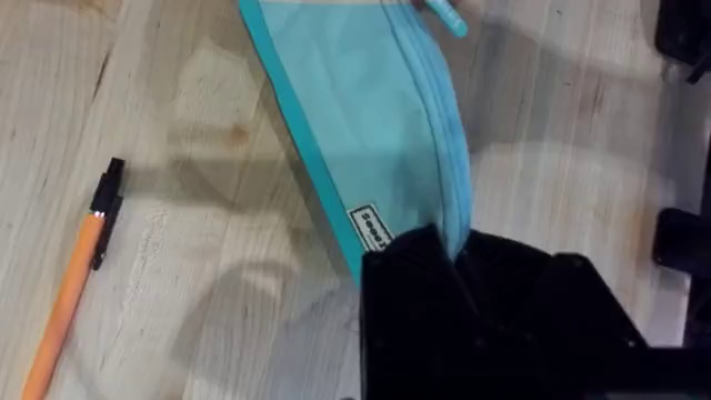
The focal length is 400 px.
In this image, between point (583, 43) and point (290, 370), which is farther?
point (583, 43)

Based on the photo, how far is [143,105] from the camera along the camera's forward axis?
0.24 m

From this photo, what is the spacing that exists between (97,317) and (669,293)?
40.5 centimetres

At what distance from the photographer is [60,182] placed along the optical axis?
0.23m

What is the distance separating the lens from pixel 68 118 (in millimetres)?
235

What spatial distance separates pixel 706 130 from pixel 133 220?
438mm

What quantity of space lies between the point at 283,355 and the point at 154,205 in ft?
0.40

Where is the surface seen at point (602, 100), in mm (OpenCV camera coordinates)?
(195, -80, 314)

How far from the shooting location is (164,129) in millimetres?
245

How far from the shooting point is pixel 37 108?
0.23 metres

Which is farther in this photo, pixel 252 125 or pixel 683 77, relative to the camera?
pixel 683 77

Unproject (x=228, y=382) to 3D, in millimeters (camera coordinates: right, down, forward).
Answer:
(-75, 108, 245)

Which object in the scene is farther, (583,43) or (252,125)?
(583,43)

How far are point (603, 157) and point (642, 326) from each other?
133mm

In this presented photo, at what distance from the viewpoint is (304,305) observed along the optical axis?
25.8 centimetres

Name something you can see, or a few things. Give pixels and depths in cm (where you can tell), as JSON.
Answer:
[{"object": "small sewn label", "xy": [372, 227]}, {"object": "fabric", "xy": [367, 122]}, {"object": "pens", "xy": [72, 282], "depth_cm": 22.5}]

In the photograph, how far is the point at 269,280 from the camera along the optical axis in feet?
0.83

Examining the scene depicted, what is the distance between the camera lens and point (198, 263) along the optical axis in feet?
0.81
